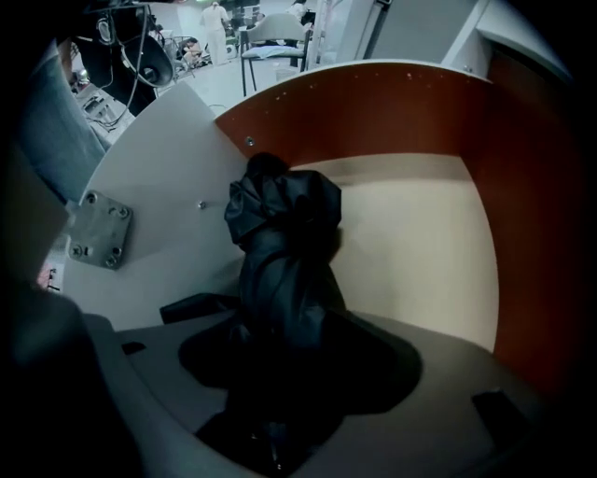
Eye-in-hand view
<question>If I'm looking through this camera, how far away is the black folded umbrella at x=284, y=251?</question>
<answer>4.0 inches.</answer>
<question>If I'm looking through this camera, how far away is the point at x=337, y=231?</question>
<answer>5.1 inches.</answer>
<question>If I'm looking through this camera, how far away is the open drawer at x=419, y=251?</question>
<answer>3.8 inches.</answer>
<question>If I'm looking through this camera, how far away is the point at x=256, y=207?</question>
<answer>4.1 inches.</answer>
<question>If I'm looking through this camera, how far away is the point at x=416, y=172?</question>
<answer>4.5 inches.</answer>
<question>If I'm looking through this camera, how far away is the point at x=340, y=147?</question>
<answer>5.4 inches.</answer>
